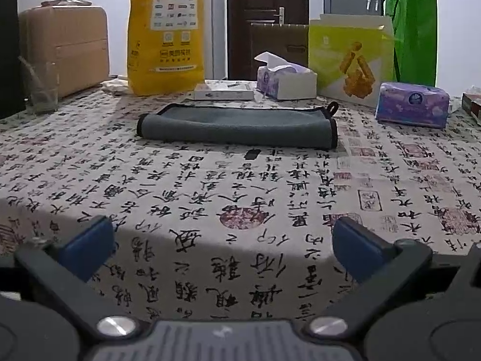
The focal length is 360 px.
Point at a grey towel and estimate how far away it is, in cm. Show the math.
Position in the image: (187, 123)
Opposite edges: (137, 126), (336, 126)
Size in pixels = 336 − 137 = 199 px
Actual size ≈ 28.8 cm
Distance from the camera = focal length × actual size / size in pixels = 360 × 28.8 / 199 = 52.1 cm
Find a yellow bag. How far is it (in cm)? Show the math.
Position in the image: (165, 62)
Opposite edges: (127, 31), (202, 31)
Size in pixels = 202 − 127 = 75 px
Actual size ≈ 18.8 cm
Distance from the camera = focal length × actual size / size in pixels = 360 × 18.8 / 75 = 90.2 cm
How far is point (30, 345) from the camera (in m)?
0.045
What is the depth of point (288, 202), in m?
0.344
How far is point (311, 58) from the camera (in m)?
0.837
